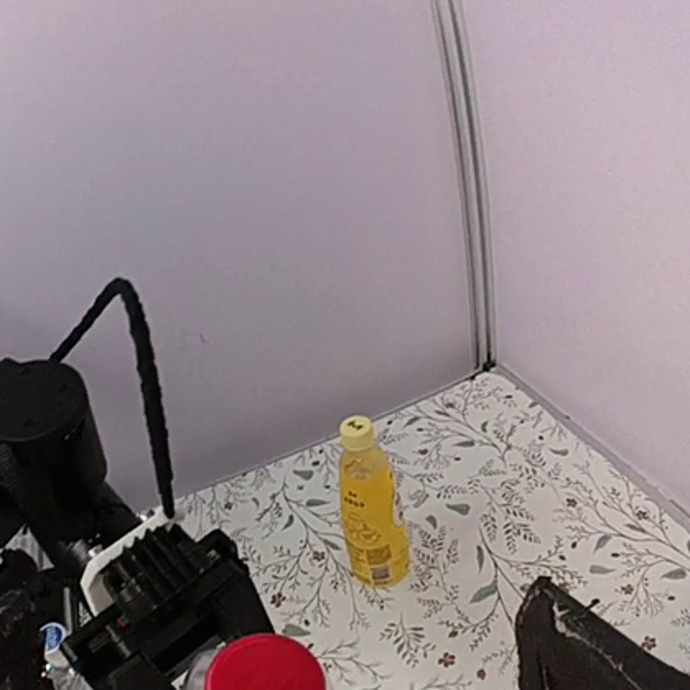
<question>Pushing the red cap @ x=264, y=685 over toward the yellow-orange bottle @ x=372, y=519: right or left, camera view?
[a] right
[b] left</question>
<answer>[a]</answer>
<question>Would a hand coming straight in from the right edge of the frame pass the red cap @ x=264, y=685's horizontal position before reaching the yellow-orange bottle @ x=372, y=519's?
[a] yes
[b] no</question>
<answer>[b]</answer>
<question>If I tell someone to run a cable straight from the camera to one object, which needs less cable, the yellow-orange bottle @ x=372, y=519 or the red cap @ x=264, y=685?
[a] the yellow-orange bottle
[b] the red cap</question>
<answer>[b]</answer>
